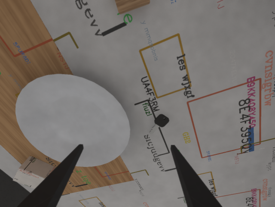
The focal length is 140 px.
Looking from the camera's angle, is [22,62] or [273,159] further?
[273,159]

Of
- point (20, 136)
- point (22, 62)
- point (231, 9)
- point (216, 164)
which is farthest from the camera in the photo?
point (216, 164)

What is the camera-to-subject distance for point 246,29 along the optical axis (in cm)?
17.5

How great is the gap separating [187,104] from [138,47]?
121 mm

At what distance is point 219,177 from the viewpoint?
12.19 inches

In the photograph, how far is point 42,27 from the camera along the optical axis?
0.179 metres

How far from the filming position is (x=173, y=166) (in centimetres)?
29.7

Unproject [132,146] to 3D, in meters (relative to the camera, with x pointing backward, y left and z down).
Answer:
(-0.274, 0.011, 0.087)

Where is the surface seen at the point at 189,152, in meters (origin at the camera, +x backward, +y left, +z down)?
(-0.277, -0.105, 0.099)

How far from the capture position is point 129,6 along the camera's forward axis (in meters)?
0.155

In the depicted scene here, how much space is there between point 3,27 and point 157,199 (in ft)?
1.494

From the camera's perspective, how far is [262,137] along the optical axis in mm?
254

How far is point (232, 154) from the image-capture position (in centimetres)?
27.6

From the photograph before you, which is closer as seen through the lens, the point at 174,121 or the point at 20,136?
the point at 174,121

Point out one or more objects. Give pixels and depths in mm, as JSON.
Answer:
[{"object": "box", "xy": [33, 172], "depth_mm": 273}, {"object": "key", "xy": [159, 122], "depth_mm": 241}, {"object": "plate", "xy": [72, 119], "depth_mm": 241}]

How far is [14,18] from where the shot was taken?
0.176 m

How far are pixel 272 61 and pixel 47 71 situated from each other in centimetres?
32.8

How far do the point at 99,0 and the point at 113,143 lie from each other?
21.7 centimetres
